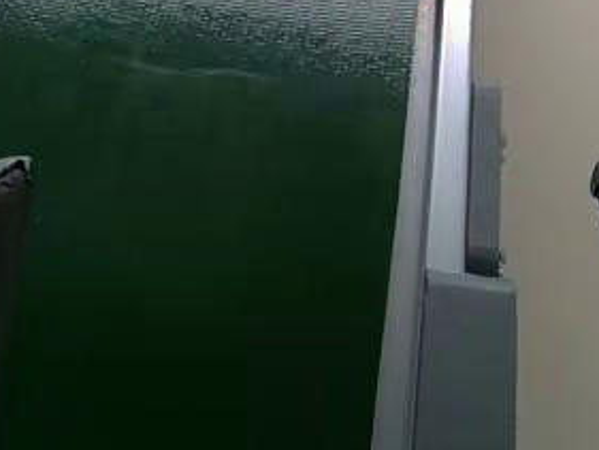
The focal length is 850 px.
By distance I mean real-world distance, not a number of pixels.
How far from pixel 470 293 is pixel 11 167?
0.220 feet

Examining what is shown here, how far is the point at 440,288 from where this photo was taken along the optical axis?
0.411 feet

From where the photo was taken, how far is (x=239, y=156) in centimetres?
14.0

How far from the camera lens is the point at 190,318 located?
0.13 m

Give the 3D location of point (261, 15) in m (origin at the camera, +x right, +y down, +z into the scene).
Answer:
(-0.008, -0.040, 0.156)

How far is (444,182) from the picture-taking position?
0.14 m

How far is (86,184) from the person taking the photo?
5.39 inches

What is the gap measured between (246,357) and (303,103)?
0.05 metres

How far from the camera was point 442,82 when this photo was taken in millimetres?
148

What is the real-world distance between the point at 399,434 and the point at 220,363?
0.03m

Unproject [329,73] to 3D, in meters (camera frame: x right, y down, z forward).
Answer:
(0.005, -0.027, 0.149)

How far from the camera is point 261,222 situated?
13.3 centimetres

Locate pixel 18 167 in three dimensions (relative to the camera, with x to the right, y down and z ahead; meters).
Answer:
(-0.036, -0.007, 0.104)

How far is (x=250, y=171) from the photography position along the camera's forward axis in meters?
0.14

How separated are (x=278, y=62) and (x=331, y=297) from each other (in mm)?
47

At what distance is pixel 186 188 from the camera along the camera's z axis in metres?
0.14

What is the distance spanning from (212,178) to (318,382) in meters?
0.04

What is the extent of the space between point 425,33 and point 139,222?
6.4cm

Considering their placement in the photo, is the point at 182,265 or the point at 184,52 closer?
the point at 182,265

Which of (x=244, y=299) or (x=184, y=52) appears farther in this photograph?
(x=184, y=52)
